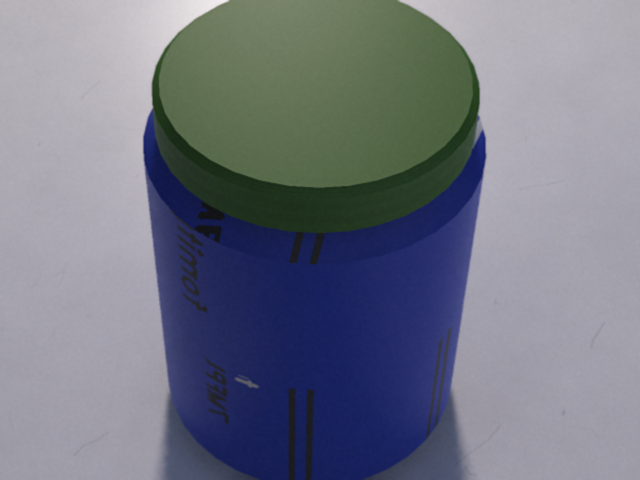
<question>how about the spot at pixel (363, 451), is it farther than 60 cm from the camera
Answer in JSON.</question>
<answer>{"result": false}</answer>
<question>Quick one: depth of the spot at pixel (450, 396), in centimeters? A rough figure will do. Answer in JSON.</question>
<answer>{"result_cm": 41}</answer>
<question>Straight-line distance, the spot at pixel (242, 412) to the spot at pixel (498, 144), in centimeters? A rough figure will do. Answer in JSON.</question>
<answer>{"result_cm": 18}</answer>
<question>Which is closest to the camera between the jar at (312, 229) and the spot at pixel (107, 280)? Answer in JSON.</question>
<answer>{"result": "jar at (312, 229)"}</answer>
<question>distance camera the spot at pixel (623, 116)
Report lengths in centimeters. A rough figure will do. Answer in JSON.</question>
<answer>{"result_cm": 50}</answer>
<question>Where along the depth axis is the spot at pixel (242, 412), counting from the camera, in centimeters? A rough figure will do. Answer in JSON.</question>
<answer>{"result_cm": 36}</answer>
<question>Work out how far the jar at (312, 229) is from the spot at pixel (450, 396). Report lengths in centimeters. A rough figure will do. Answer in JSON.</question>
<answer>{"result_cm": 12}</answer>
